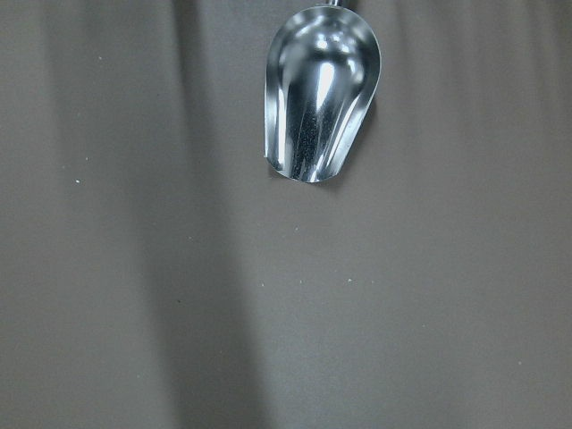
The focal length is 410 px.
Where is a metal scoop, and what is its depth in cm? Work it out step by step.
Location: (320, 95)
Endpoints: (265, 88), (375, 93)
Size in pixels = √((375 - 265)² + (93 - 88)²) = 110 px
Actual size ≈ 9.6 cm
Depth = focal length · actual size / size in pixels = 410 · 9.6 / 110 = 35.8 cm
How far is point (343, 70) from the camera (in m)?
0.358
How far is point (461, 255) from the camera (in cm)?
38.5
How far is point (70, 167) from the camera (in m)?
0.390
